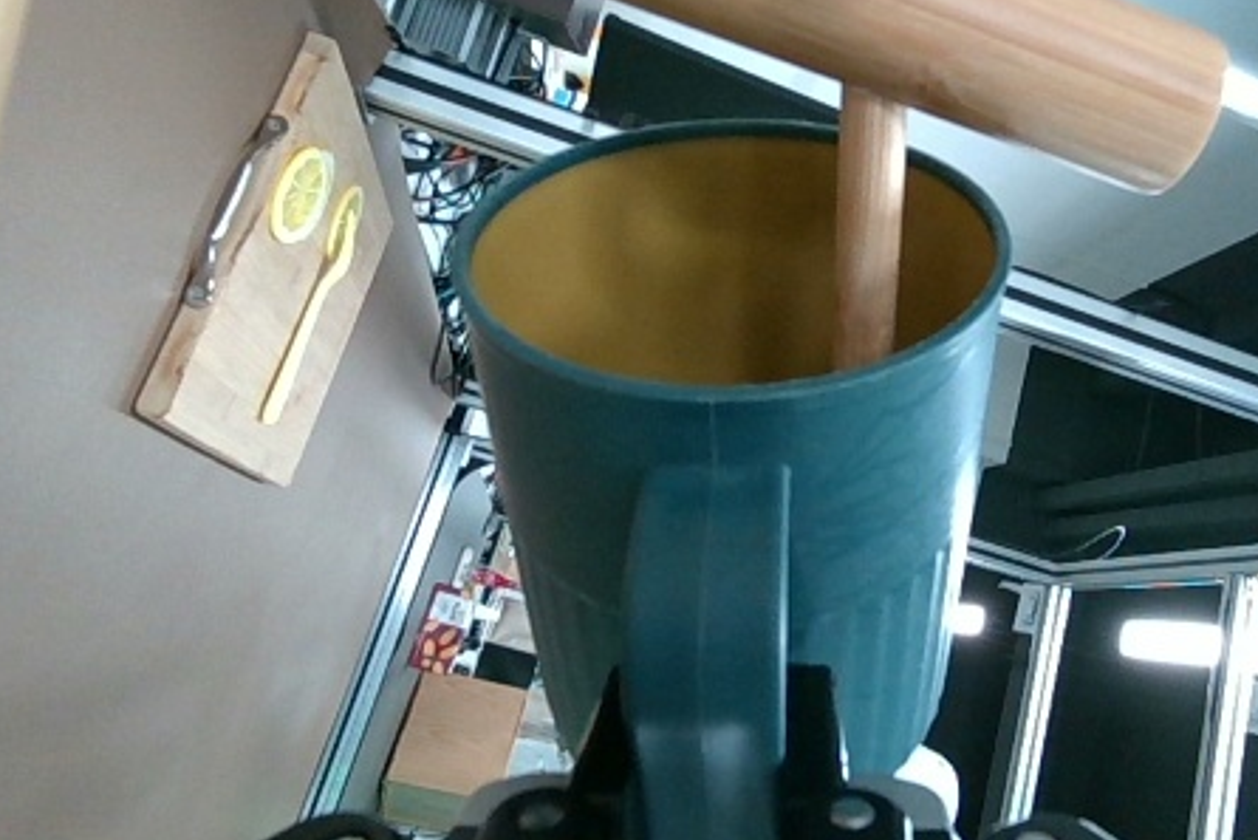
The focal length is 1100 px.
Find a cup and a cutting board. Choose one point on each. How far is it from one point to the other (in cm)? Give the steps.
Cup: at (733, 510), depth: about 12.3 cm
Cutting board: at (210, 371), depth: about 61.5 cm
Gap in the image plane: about 32.1 cm
Depth gap = 61.5 - 12.3 = 49.2 cm
Distance = sqrt(gap in the image plane^2 + depth gap^2) = sqrt(32.1^2 + 49.2^2) = 58.7 cm
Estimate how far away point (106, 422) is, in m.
0.54
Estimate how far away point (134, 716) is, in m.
0.74
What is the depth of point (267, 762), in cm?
126.5
